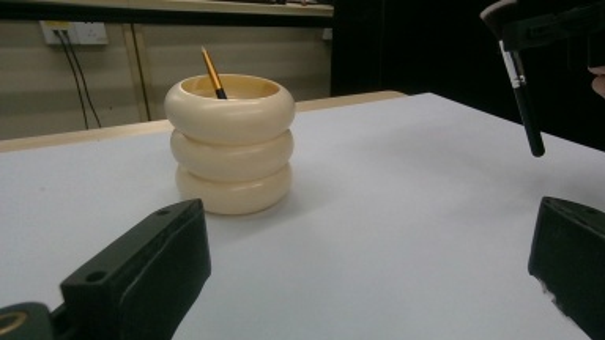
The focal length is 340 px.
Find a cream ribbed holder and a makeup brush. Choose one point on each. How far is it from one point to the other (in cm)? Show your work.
Cream ribbed holder: at (230, 144), depth ≈ 25.6 cm
Makeup brush: at (495, 18), depth ≈ 30.2 cm
Offset in the image plane ≈ 25.1 cm
Depth offset = 30.2 - 25.6 = 4.6 cm
Distance = √(offset in the image plane² + depth offset²) = √(25.1² + 4.6²) = 25.5 cm
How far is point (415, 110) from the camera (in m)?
0.61
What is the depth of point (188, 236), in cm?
7.7
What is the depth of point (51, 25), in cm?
108.8
